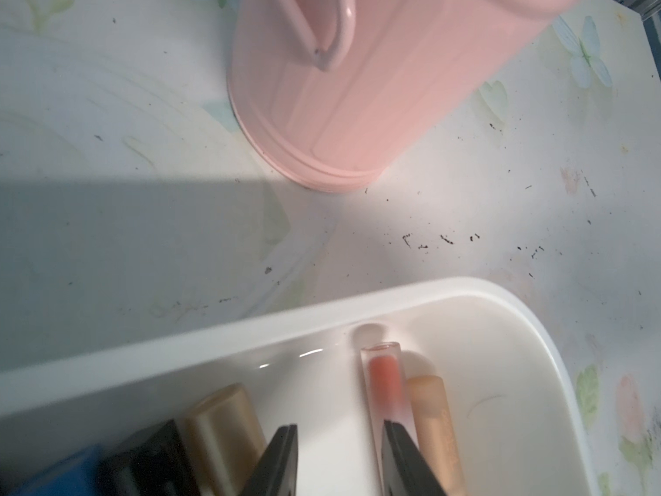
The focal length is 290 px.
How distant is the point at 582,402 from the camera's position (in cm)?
20.1

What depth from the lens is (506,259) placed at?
19.6 centimetres

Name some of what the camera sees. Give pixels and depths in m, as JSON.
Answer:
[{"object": "frosted peach tube", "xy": [433, 417], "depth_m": 0.124}, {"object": "gold-capped cylinder", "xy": [225, 422], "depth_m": 0.096}]

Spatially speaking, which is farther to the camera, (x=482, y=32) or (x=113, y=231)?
(x=113, y=231)

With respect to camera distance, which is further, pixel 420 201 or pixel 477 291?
pixel 420 201

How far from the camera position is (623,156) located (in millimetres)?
305

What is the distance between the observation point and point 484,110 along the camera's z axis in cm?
21.8

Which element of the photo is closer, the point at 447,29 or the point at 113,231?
the point at 447,29

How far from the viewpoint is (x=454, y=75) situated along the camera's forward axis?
0.078 metres

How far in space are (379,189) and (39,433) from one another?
0.520 feet

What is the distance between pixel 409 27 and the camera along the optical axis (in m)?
0.066

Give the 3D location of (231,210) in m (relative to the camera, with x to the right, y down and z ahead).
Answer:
(-0.042, -0.014, 0.127)

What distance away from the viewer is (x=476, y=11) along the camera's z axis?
62 millimetres

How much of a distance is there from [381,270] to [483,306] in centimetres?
6.2

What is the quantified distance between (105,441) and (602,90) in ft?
1.563

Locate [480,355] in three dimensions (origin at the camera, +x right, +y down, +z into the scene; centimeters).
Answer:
(6.0, 4.1, 11.3)

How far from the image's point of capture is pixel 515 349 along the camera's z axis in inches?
3.96

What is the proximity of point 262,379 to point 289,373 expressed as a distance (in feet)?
0.036
